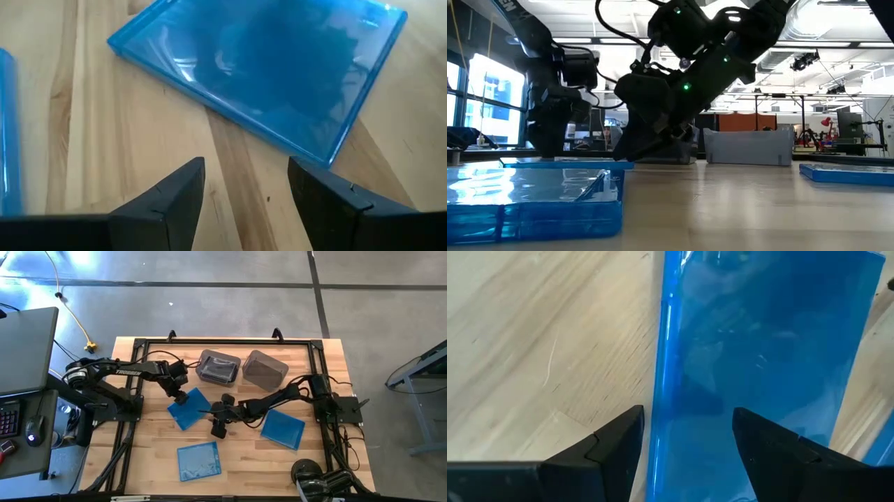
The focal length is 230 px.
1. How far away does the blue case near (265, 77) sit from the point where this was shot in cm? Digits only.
15.0
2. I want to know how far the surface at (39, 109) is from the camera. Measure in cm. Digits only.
15.5
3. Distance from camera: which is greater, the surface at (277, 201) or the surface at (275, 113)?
surface at (275, 113)
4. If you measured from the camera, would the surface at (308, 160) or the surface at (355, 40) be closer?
surface at (308, 160)
